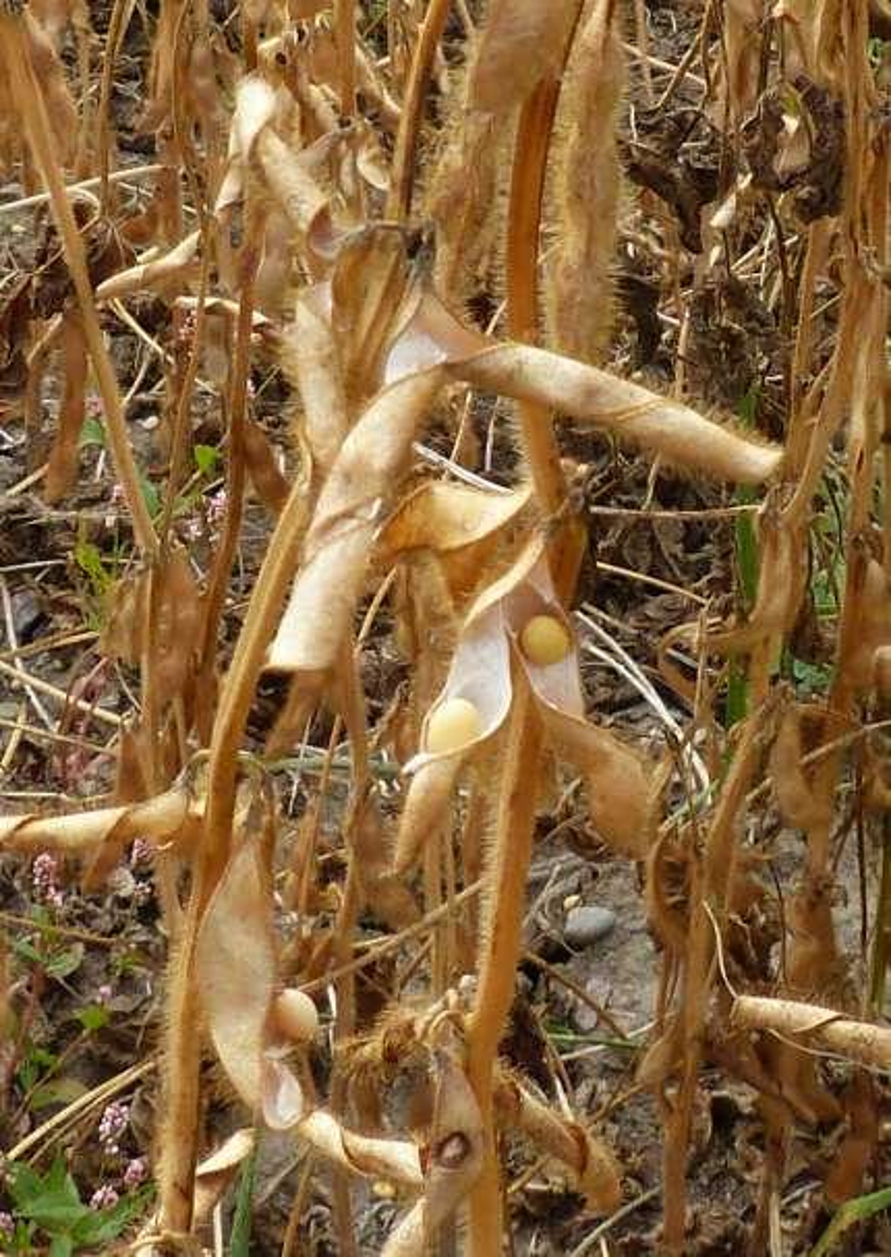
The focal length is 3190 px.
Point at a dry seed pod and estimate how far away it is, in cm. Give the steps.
Location: (581, 396)
Edge pixels: (403, 330), (780, 466)
Span in pixels = √((780 - 403)² + (466 - 330)²) = 401 px
True span ≈ 5.0 cm
Depth = focal length · true span / span in pixels = 3190 · 5.0 / 401 = 39.8 cm
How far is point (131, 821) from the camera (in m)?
0.488
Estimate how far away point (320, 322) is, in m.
0.422
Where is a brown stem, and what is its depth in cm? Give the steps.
Location: (519, 719)
Edge pixels: (485, 1249), (568, 40)
Span in pixels = √((568 - 485)² + (1249 - 40)²) = 1212 px
True span ≈ 16.8 cm
Depth = focal length · true span / span in pixels = 3190 · 16.8 / 1212 = 44.2 cm
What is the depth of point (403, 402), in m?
0.396
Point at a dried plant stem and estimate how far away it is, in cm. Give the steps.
Location: (214, 866)
Edge pixels: (164, 1220), (295, 487)
Span in pixels = √((295 - 164)² + (1220 - 487)²) = 745 px
True span ≈ 11.3 cm
Depth = focal length · true span / span in pixels = 3190 · 11.3 / 745 = 48.4 cm
